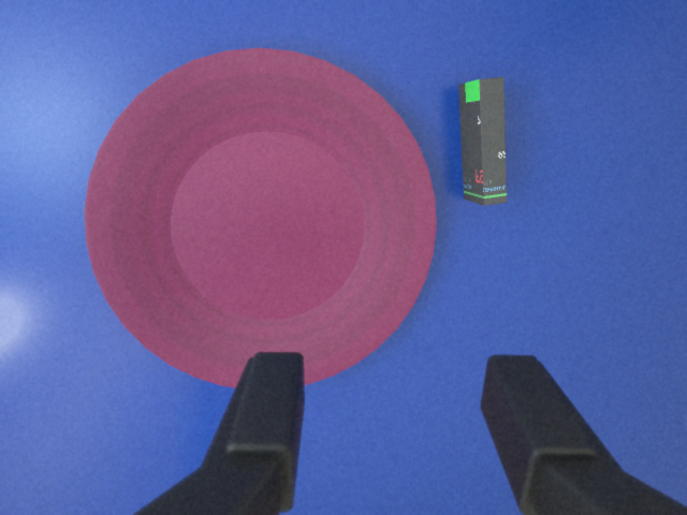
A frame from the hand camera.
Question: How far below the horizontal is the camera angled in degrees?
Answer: 73°

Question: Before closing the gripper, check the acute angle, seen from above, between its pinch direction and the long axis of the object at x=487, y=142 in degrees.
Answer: 83°

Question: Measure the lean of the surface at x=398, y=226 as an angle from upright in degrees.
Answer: 72°

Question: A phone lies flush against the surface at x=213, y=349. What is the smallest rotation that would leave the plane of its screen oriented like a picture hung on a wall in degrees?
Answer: 72°

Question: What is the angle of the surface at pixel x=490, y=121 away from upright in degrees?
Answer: 90°

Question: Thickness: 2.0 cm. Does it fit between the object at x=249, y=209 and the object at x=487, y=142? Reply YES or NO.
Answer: YES

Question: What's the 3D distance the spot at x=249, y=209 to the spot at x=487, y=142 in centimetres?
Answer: 18.2 cm

